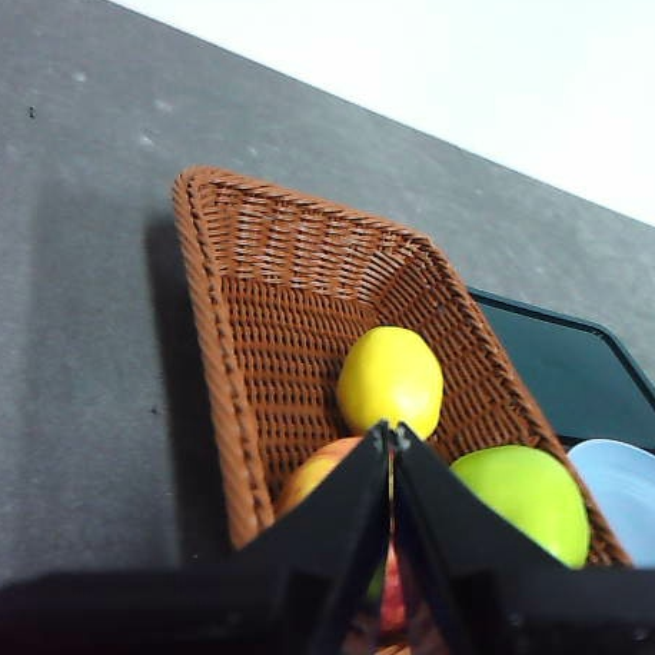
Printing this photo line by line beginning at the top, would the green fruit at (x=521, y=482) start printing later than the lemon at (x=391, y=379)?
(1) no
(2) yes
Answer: 2
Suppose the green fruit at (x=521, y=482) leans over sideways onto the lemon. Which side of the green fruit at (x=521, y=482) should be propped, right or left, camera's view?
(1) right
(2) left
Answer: 2
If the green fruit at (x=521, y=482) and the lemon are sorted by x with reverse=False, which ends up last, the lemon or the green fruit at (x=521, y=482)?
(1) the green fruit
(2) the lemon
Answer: 1
